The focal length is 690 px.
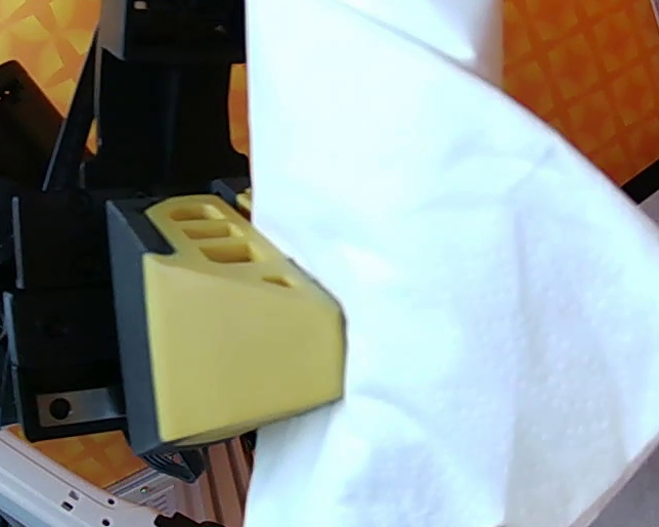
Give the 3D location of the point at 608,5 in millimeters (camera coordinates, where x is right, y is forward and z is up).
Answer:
(353, 748, 305)

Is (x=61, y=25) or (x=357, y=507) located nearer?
(x=357, y=507)

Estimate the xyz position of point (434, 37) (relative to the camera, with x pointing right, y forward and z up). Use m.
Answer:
(0.015, 0.088, 0.030)

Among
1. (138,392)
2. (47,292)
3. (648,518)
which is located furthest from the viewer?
(648,518)

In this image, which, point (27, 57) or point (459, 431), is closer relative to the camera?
point (459, 431)

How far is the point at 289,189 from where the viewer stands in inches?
4.65

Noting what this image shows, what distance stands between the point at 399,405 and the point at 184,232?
5.8cm

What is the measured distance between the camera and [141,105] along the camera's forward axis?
180mm

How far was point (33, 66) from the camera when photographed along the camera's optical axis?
0.591 meters

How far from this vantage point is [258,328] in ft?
0.369

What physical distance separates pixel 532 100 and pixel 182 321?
727mm

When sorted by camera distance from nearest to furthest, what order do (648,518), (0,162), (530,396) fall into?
(530,396)
(0,162)
(648,518)

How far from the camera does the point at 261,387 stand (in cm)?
11.4

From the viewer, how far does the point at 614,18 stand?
756 mm

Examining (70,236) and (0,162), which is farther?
(0,162)

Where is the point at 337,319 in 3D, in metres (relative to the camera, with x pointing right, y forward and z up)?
(0.001, 0.110, -0.009)

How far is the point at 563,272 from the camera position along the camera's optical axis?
8.2cm

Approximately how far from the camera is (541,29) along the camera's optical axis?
735 mm

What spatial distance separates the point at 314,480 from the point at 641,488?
1.502 ft

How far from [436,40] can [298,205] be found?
0.039 m

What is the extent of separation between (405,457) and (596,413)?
0.030 meters

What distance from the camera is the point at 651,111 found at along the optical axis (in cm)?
81.7

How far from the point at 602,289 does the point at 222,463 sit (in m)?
0.715
